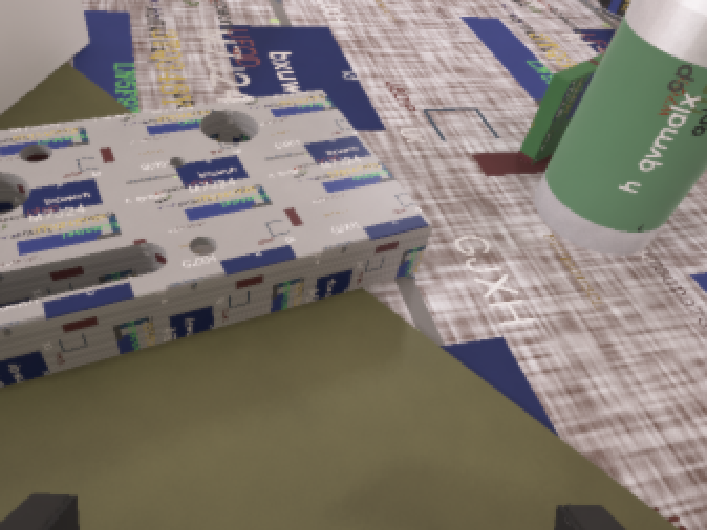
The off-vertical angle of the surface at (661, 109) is 0 degrees.
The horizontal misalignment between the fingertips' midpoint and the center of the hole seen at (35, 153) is 18.7 cm.
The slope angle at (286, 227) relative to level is 0 degrees.
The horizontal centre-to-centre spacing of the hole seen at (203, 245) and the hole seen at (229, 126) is 7.8 cm.
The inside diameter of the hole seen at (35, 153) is 1.2 cm.
